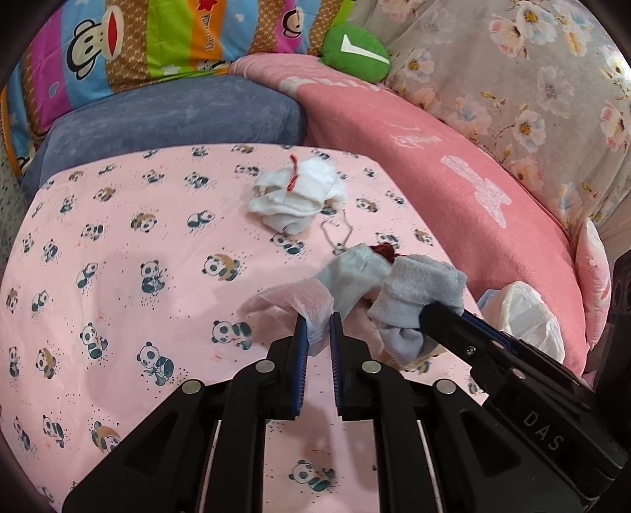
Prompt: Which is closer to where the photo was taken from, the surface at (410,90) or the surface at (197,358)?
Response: That would be the surface at (197,358).

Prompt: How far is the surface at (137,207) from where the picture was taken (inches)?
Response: The depth is 9 inches.

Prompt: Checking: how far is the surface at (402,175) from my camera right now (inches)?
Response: 19 inches.

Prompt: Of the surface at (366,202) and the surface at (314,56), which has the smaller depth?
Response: The surface at (366,202).

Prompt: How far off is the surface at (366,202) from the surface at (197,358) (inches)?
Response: Roughly 12 inches.

